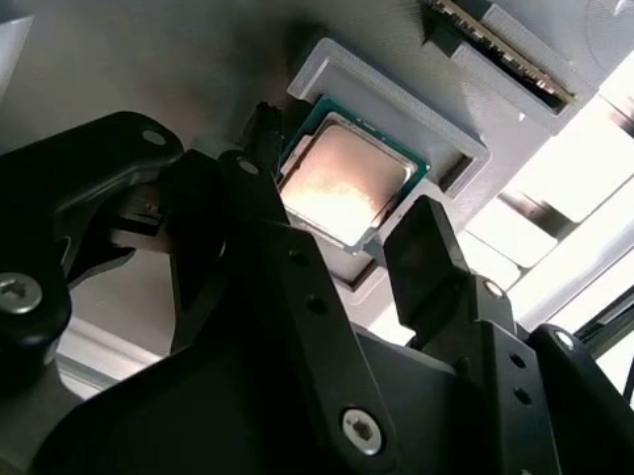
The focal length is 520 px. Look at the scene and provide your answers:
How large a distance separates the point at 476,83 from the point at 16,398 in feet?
0.43

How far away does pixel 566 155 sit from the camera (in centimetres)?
16.6

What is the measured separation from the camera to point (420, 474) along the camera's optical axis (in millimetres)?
72

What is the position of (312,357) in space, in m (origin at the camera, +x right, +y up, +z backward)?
(-0.001, -0.016, -0.073)

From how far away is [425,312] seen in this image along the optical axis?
0.424 ft

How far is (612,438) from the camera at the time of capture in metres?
0.09

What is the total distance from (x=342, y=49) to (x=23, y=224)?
0.09 metres

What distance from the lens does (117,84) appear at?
0.15 metres

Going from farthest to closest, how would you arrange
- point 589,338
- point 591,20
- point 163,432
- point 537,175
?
1. point 589,338
2. point 537,175
3. point 591,20
4. point 163,432

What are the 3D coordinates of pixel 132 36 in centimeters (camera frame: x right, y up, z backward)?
(-5.1, 5.5, -13.9)

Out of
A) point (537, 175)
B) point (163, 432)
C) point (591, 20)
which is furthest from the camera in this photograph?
point (537, 175)

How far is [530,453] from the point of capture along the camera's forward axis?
0.08 metres

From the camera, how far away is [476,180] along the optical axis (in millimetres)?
163

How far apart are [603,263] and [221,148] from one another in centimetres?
14.4

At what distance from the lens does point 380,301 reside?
19.0cm

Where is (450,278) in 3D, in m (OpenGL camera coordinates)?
(0.032, -0.010, -0.127)

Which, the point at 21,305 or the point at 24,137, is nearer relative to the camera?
the point at 21,305

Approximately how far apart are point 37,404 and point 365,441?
42mm

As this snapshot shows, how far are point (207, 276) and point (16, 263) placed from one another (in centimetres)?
4.1

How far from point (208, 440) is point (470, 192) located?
0.409ft

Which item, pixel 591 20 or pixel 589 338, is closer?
pixel 591 20

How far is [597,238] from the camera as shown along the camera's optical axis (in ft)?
0.60

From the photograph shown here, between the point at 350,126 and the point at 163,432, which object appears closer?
the point at 163,432
